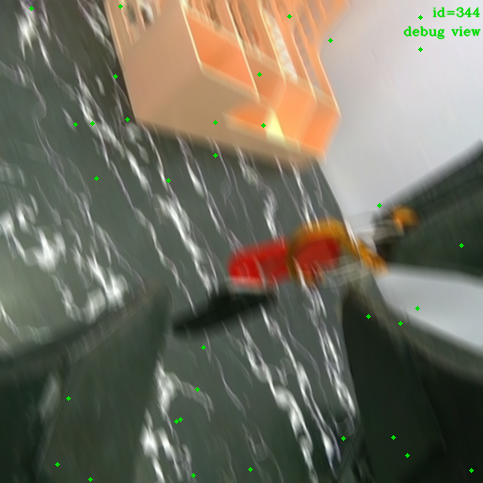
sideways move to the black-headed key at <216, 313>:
Left: 0.5 in
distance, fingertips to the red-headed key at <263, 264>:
0.8 in
